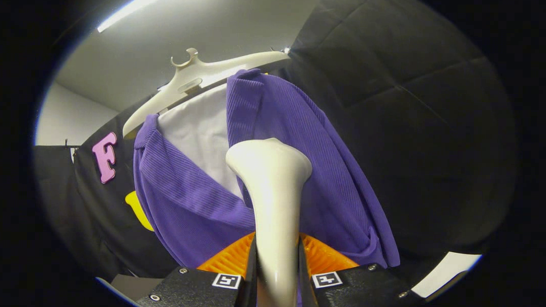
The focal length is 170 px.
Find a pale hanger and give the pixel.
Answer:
(189,81)

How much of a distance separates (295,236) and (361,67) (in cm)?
73.8

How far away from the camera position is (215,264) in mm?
76

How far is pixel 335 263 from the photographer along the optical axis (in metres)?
0.074

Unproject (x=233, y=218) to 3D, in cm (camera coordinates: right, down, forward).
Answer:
(-4.7, 8.8, 17.7)

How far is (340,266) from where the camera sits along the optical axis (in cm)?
7.0

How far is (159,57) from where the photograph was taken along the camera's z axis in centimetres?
140.8

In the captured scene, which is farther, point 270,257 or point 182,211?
point 182,211

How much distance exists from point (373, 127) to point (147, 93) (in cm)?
301.2

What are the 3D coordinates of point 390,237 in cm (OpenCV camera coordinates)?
(19.7, 15.8, 18.9)

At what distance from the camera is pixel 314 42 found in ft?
2.275

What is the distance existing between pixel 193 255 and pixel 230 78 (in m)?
0.317

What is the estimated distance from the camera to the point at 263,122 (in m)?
0.208

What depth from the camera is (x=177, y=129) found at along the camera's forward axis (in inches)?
8.80

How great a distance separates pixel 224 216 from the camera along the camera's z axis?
7.02 inches

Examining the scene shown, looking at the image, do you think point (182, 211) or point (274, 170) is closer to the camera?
point (274, 170)

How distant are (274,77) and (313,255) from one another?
0.816 ft

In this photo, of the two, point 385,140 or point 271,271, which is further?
point 385,140
